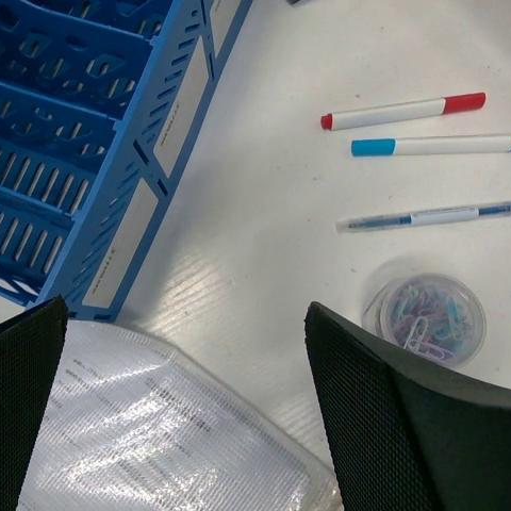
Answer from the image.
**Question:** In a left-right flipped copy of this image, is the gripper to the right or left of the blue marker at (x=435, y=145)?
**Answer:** right

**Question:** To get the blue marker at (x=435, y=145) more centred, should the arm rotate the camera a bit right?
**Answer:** yes

